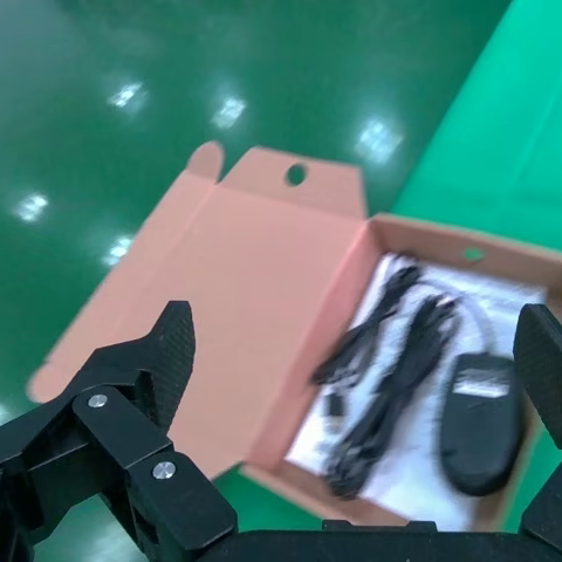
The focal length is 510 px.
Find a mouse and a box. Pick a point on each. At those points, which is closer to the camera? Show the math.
Mouse: at (478, 419), depth: about 35.8 cm
Box: at (485, 248), depth: about 40.2 cm
Compare the depths: 35.8 < 40.2
Answer: mouse
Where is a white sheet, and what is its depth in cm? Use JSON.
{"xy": [506, 307], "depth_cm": 40.4}
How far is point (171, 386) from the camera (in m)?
0.136
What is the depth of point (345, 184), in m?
0.485
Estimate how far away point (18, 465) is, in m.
0.093
